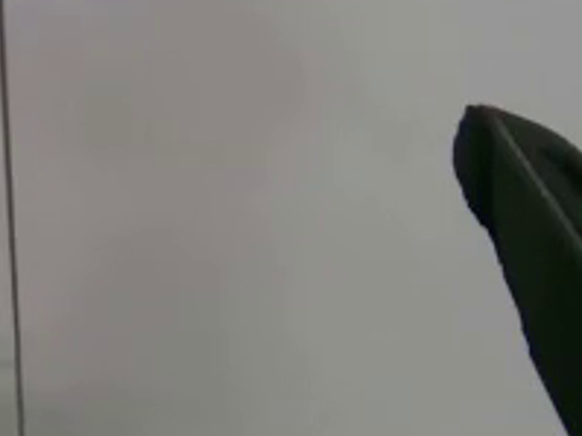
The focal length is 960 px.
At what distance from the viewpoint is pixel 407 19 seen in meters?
0.418

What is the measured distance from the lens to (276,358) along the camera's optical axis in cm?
59.2

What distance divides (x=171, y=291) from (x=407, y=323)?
14.4 cm

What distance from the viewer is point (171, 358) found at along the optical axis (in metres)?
0.578

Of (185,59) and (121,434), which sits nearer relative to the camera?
(185,59)

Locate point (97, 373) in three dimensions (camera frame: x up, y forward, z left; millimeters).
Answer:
(-95, 578, 116)

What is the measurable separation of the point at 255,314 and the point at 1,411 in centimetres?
17.5

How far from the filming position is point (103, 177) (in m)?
0.454

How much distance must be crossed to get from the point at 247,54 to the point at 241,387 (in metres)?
0.261

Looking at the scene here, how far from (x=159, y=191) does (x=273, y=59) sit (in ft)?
0.305

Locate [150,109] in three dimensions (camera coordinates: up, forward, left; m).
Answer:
(0.049, 0.428, 0.063)

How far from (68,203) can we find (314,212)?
124 millimetres

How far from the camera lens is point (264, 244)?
515 mm

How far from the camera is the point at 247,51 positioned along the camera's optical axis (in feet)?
1.357

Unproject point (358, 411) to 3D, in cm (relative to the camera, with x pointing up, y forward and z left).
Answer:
(-12.1, 64.6, -3.8)

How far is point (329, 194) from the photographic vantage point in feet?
1.623

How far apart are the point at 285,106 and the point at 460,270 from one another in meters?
0.169

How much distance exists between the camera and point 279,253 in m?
0.521

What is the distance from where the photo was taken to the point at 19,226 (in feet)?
1.538
